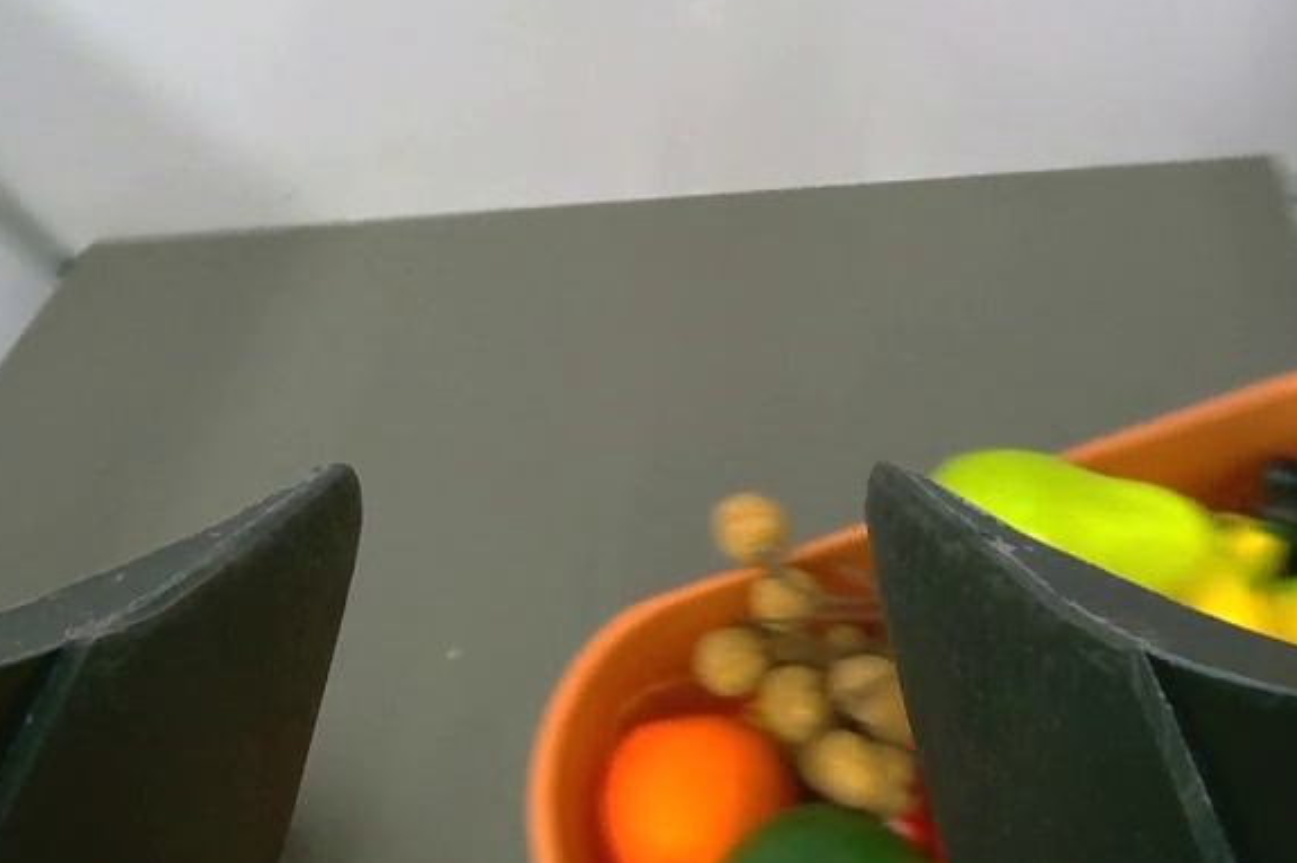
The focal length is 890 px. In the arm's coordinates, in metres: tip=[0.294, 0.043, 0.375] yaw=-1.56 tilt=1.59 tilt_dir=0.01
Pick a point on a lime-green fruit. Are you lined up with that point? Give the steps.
Lime-green fruit: at (1139, 532)
Spot straight below the gripper: (780, 817)
Offset right in the image: about 0.126 m
Offset up in the image: about 0.053 m
Image right, in the arm's axes = (cos(yaw), sin(yaw)) = (cos(-1.56), sin(-1.56)) = (0.011, -1.000)
Image up, in the arm's axes = (-sin(yaw), cos(yaw)) = (1.000, 0.011)
Move = offset right * image right + offset up * image up = 0.126 * (0.011, -1.000) + 0.053 * (1.000, 0.011) = (0.054, -0.125) m
Target = tip + move = (0.294, 0.043) + (0.054, -0.125) = (0.348, -0.082) m
Length of the move = sqrt(0.054^2 + (-0.125)^2) = 0.136 m
Lined up (within 0.02 m)? 0.136 >= 0.02, so no
